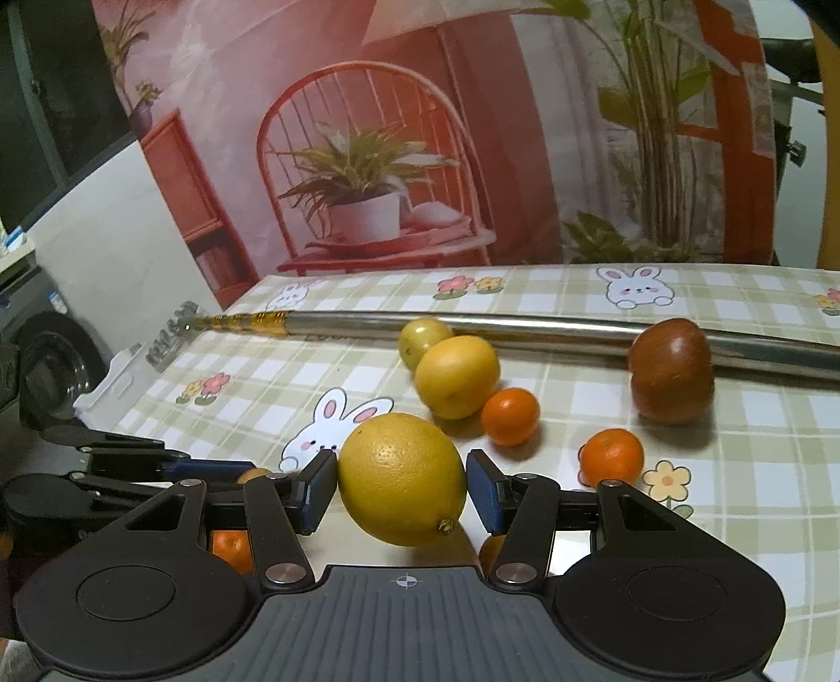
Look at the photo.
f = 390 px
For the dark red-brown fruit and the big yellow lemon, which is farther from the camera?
The dark red-brown fruit

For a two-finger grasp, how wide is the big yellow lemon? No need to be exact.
0.05 meters

